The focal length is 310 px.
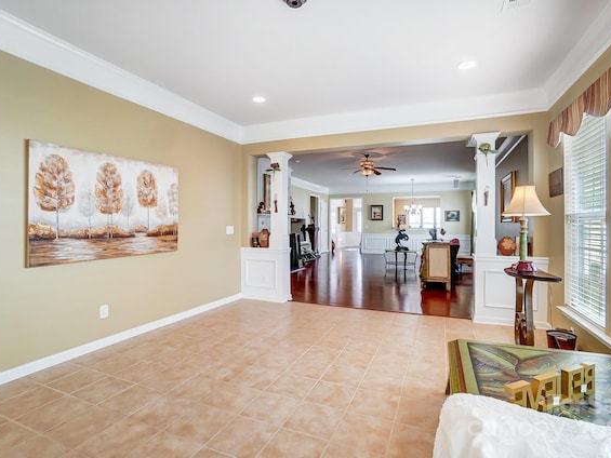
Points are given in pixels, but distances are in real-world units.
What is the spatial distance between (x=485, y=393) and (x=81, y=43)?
12.6ft

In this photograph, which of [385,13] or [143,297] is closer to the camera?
[385,13]

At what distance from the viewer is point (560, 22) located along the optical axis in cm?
229

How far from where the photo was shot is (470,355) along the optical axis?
5.60 feet

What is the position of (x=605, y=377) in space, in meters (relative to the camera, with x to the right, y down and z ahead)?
(1.43, 0.71, 1.42)

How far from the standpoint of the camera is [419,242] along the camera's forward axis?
11.2 m

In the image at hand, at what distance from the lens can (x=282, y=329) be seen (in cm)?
354

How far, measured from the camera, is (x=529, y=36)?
8.10ft

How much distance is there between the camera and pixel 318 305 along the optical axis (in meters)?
4.61

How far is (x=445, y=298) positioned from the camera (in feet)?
16.4

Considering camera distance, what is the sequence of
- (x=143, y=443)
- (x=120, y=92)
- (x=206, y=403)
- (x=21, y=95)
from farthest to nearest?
(x=120, y=92), (x=21, y=95), (x=206, y=403), (x=143, y=443)

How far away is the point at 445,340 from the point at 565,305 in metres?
1.25

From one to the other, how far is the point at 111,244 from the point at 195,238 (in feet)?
3.73

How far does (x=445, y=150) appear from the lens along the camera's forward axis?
6130 mm

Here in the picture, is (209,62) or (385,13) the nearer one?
(385,13)

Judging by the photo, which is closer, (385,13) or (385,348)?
(385,13)

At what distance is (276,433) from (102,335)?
2231 mm

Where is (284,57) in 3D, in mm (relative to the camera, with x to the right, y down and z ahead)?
(-191, -1614, 2889)

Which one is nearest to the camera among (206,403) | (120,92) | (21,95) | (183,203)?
(206,403)

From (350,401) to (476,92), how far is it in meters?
3.59

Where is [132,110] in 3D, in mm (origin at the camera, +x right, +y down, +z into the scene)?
(-1866, -1279, 3353)

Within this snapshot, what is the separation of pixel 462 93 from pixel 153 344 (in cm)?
443

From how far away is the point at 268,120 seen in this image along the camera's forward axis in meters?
4.68
